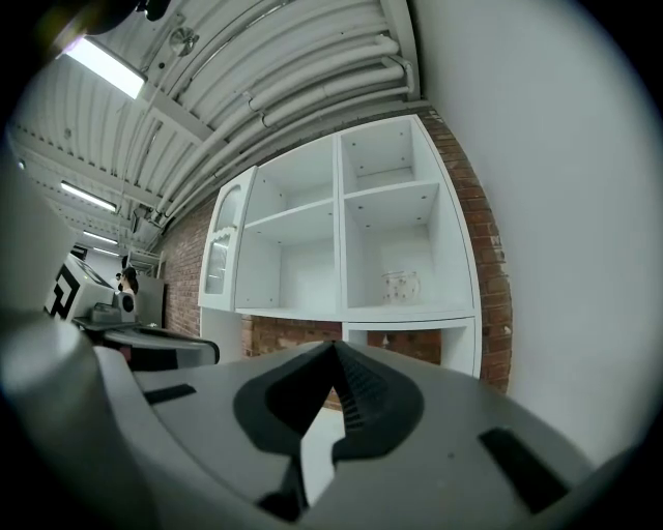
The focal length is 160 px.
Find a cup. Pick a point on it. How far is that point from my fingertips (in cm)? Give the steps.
Where the fingertips would meet: pixel (323, 337), depth ≈ 10.7 cm
Cup: pixel (401, 287), depth ≈ 53.3 cm
Forward = object depth - fingertip depth = 53.3 - 10.7 = 42.6 cm
Right of the fingertips ≈ 25.2 cm
Down from the fingertips ≈ 3.1 cm
Total distance = √(forward² + right² + down²) = √(42.6² + 25.2² + 3.1²) = 49.6 cm
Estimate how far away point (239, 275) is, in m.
0.540
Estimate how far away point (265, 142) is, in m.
1.076
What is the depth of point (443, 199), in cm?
32.8
